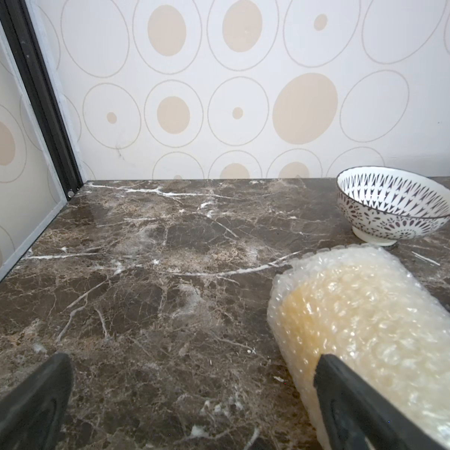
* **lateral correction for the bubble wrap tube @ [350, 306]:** 84 mm right.
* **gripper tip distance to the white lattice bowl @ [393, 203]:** 349 mm.
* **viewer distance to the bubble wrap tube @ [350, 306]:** 134 mm.
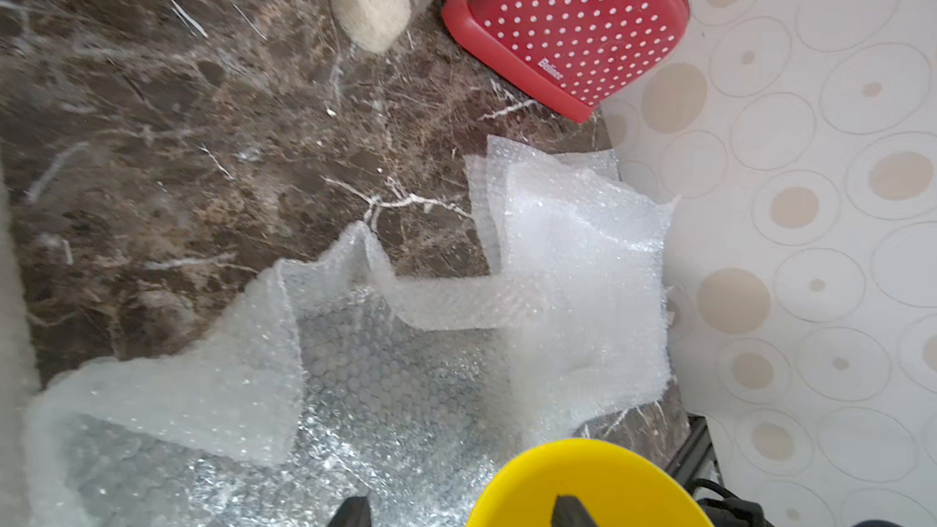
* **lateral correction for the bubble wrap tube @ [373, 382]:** 65 mm left.
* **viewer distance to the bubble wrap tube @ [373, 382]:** 314 mm.
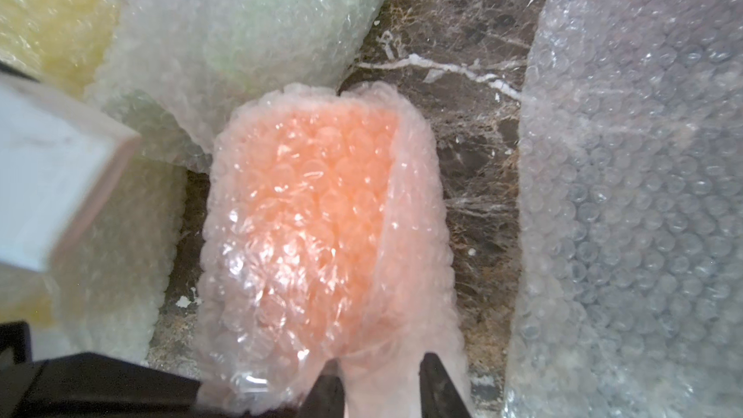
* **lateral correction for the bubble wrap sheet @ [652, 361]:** 130 mm right.
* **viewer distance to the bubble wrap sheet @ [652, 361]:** 140 mm.
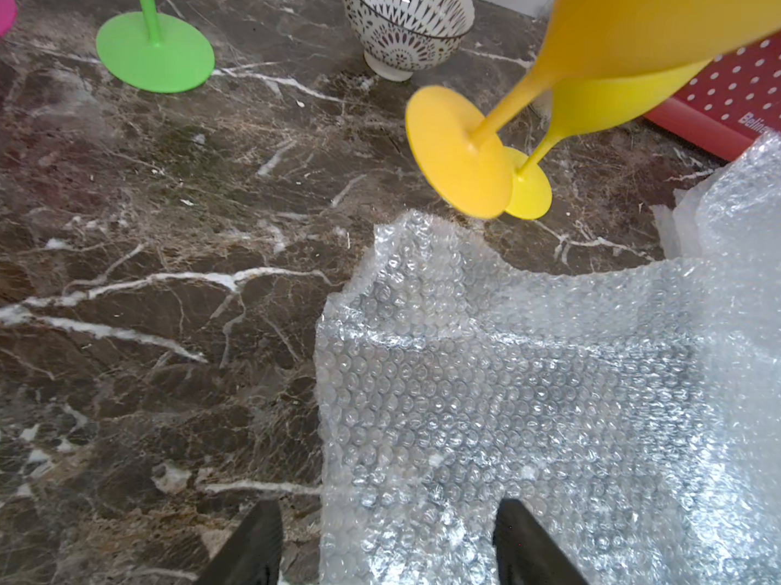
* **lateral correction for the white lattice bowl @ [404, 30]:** 13 mm right.
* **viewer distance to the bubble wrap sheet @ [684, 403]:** 292 mm.
